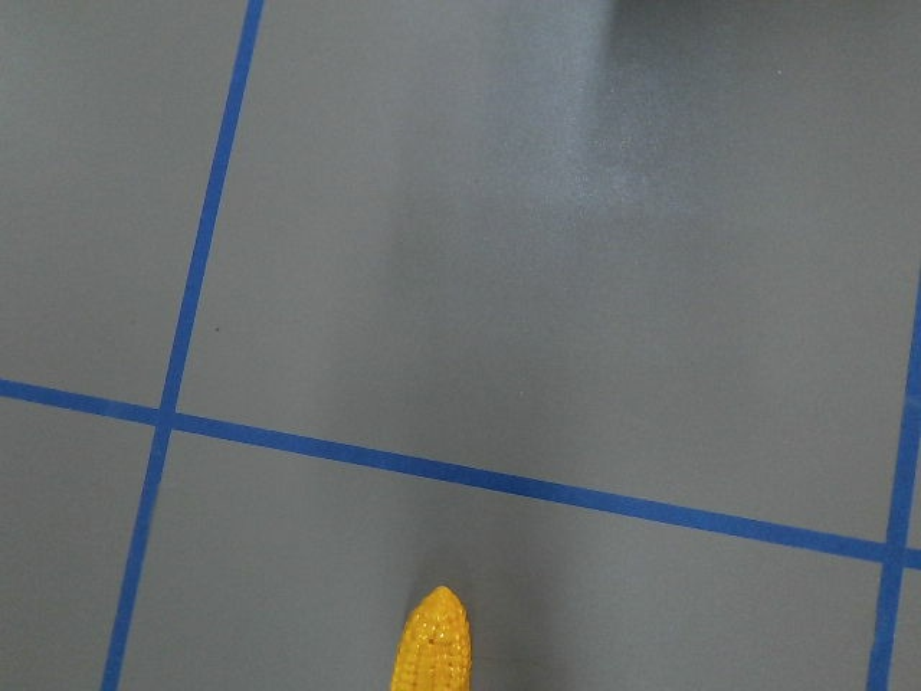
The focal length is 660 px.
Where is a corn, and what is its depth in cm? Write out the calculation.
Pixel: (433, 654)
Opposite edges: (402, 638), (469, 638)
Size in pixels = 469 - 402 = 67 px
Physical size ≈ 3.6 cm
Depth = focal length × physical size / size in pixels = 660 × 3.6 / 67 = 35.5 cm
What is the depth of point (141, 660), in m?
0.380
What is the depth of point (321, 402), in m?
0.383
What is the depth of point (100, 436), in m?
0.394
